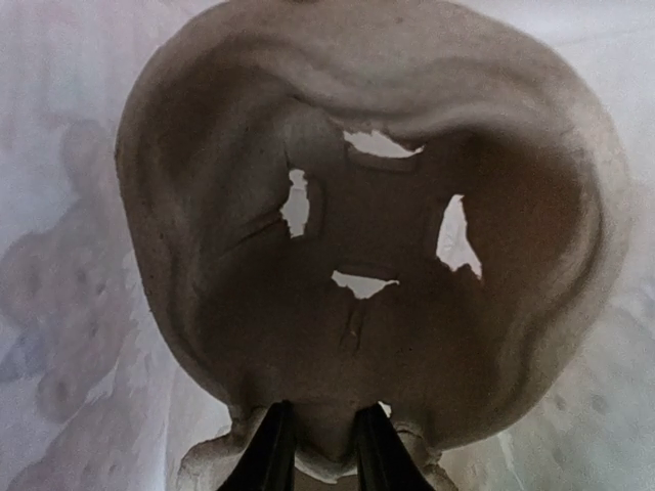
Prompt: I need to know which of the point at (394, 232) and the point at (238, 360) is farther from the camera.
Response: point at (394, 232)

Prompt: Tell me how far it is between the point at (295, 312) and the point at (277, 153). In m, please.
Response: 0.060

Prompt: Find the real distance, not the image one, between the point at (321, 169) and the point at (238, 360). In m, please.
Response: 0.078

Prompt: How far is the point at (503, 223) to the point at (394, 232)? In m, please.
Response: 0.045

